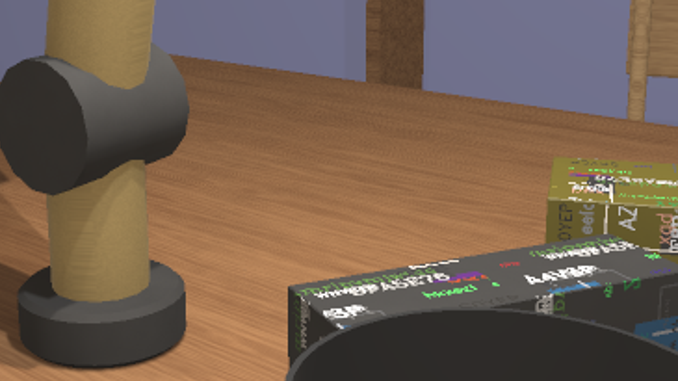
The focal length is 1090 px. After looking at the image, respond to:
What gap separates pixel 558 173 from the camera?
2.429 feet

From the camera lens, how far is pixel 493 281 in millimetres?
597

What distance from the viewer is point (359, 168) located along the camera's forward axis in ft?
3.480

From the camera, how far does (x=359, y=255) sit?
83.5 cm

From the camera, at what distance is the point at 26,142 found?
2.039ft

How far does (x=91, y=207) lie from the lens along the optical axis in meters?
0.633

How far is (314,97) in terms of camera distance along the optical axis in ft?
4.463

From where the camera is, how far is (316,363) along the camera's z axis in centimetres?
46.2
